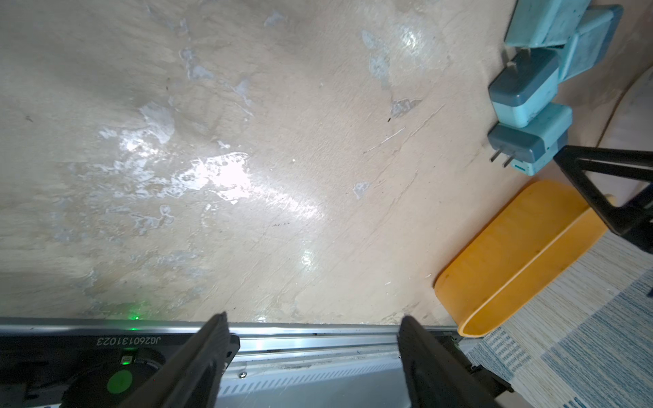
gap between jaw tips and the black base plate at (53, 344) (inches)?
8.2 inches from the fingertips.
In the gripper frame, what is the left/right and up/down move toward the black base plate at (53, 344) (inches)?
You'd move 7.5 inches left and 2.9 inches down.
